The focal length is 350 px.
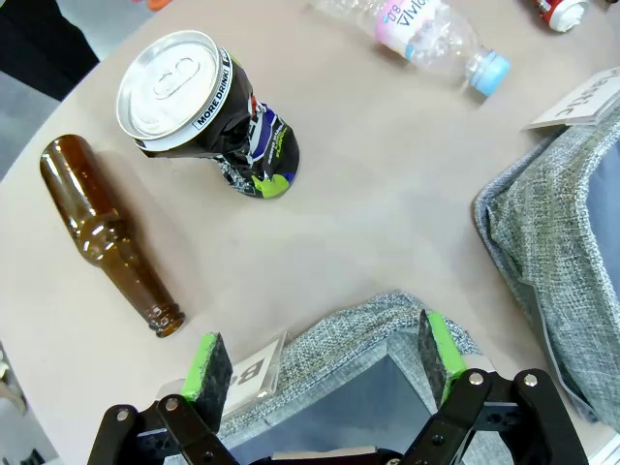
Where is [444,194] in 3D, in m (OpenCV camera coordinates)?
(0.096, -0.031, 0.237)

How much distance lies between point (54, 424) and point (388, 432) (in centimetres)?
34.3

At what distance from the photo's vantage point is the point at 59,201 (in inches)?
9.21

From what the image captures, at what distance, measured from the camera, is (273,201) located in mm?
255

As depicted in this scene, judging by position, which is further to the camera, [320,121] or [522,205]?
[320,121]

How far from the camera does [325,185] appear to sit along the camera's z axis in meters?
0.250

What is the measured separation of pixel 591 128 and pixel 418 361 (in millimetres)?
186

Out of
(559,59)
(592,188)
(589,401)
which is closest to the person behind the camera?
(592,188)

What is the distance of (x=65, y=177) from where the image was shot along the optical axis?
9.11 inches

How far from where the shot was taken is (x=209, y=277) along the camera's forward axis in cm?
25.6

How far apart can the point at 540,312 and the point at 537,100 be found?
7.05 inches

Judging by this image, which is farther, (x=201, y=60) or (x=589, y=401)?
(x=589, y=401)

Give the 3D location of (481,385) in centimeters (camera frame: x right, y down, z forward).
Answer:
(4.8, 4.1, 8.4)

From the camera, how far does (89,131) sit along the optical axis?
291mm

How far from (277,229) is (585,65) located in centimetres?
32.4

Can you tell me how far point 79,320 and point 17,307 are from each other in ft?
0.367

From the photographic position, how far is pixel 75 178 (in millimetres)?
232

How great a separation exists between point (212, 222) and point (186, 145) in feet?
0.423

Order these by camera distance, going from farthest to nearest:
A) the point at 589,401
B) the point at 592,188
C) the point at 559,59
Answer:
the point at 559,59 > the point at 589,401 > the point at 592,188

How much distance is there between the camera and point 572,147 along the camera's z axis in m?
0.150

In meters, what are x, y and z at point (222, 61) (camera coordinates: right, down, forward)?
(-0.035, -0.071, 0.126)

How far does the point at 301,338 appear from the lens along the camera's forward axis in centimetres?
20.7

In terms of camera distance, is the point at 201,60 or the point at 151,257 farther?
the point at 151,257
